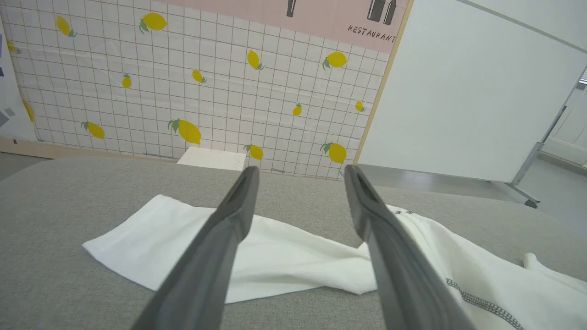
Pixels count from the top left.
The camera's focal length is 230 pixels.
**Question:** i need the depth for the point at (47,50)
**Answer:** 68.5 cm

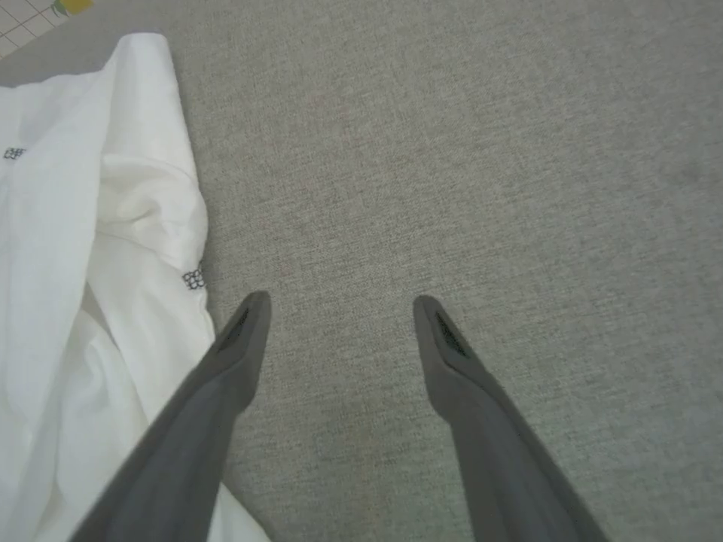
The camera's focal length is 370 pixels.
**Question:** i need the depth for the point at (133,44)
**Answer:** 18.4 cm

